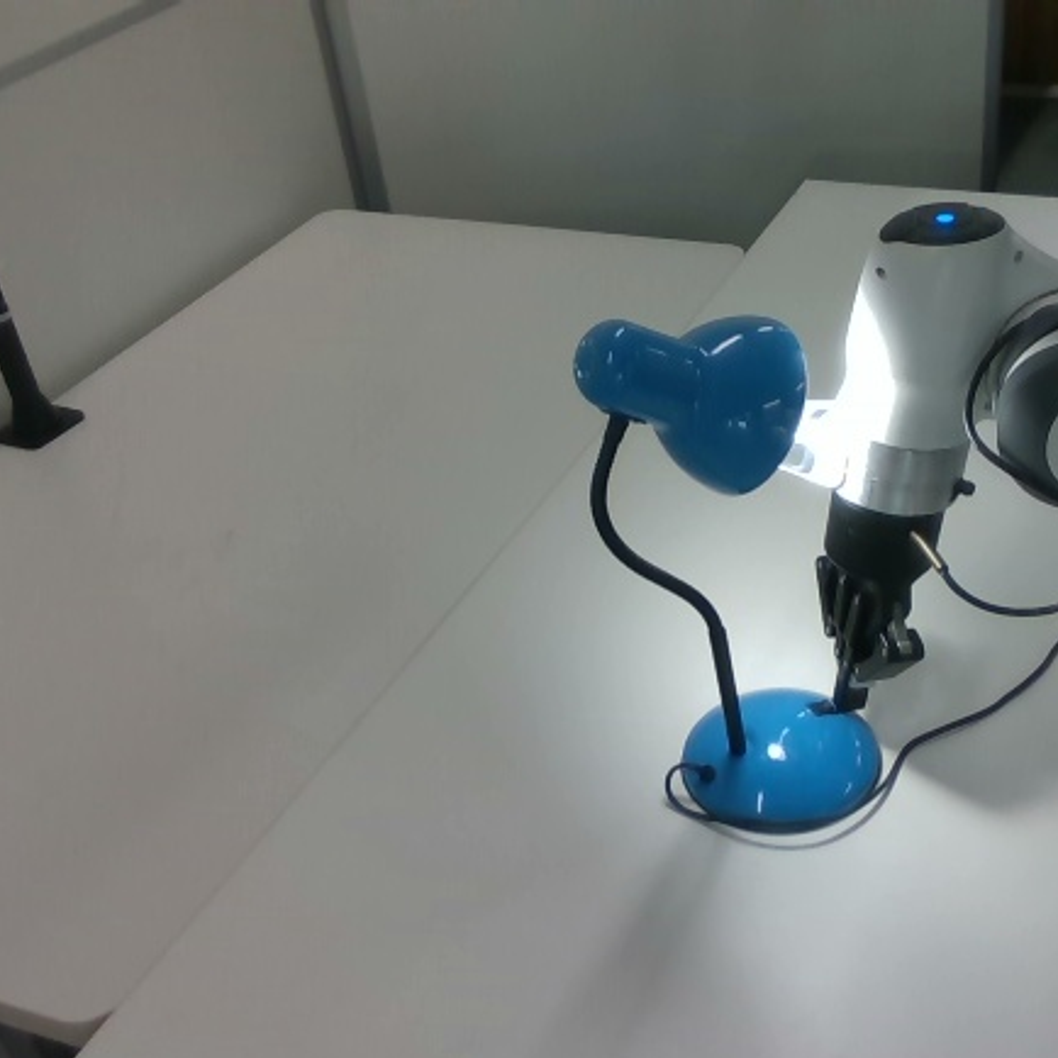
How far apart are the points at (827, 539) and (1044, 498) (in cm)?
17.6
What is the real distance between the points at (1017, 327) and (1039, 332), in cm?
2.6
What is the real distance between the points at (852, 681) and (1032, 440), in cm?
27.6
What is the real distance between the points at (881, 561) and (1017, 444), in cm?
15.4
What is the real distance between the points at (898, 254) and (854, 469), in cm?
13.7
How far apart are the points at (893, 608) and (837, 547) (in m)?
0.06
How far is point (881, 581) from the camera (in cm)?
95.2
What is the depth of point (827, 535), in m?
0.97
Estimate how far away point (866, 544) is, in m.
0.94
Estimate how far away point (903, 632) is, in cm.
96.6
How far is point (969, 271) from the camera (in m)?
0.83
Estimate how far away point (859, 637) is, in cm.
100.9
